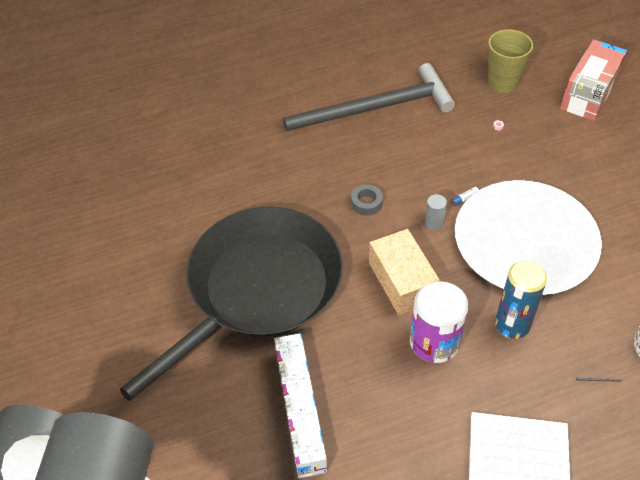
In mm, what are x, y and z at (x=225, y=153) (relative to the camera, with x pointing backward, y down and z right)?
(-1463, -154, -169)

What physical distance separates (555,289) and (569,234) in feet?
0.40

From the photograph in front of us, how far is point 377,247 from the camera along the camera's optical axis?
1.26 meters

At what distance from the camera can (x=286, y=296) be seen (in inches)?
50.02

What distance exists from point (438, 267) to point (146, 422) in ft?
1.66

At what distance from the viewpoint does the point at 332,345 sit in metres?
1.22

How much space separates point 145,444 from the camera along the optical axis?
0.70 meters

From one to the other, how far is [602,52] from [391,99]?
0.39 m

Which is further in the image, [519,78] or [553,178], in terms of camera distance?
[519,78]

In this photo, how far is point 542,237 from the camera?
132.7 centimetres

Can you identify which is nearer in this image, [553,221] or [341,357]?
[341,357]

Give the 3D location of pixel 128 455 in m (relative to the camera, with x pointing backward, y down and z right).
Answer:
(-0.680, 0.179, -0.159)

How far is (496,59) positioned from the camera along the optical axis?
4.845 feet

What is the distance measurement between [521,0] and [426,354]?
2.911 feet

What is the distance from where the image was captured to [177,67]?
1606 mm

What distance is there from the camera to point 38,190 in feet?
4.66

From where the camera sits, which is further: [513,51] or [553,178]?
[513,51]
